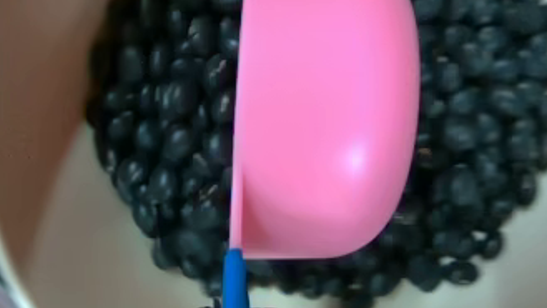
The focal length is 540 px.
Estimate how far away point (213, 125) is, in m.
0.152
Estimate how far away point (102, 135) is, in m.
0.150
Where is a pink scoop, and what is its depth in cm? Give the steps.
Pixel: (330, 47)
Opposite edges: (236, 94), (417, 103)
Apparent span = √((417 - 236)² + (103 - 94)²) = 181 px
Actual span ≈ 3.8 cm
Depth = focal length × actual span / apparent span = 540 × 3.8 / 181 = 11.3 cm
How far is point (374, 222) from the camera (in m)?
0.114
